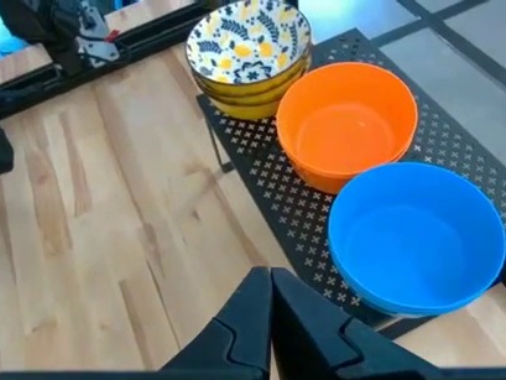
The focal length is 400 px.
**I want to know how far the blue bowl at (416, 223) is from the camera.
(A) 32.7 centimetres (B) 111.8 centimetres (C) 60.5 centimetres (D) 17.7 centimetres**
(A) 32.7 centimetres

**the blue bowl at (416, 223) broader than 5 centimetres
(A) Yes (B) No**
(A) Yes

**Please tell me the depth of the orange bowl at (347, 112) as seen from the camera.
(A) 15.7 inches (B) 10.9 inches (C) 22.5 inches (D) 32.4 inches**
(A) 15.7 inches

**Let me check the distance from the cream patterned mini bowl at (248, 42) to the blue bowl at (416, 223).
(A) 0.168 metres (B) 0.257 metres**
(B) 0.257 metres

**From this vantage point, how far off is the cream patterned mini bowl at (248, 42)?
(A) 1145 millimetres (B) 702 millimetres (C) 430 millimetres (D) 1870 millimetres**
(C) 430 millimetres

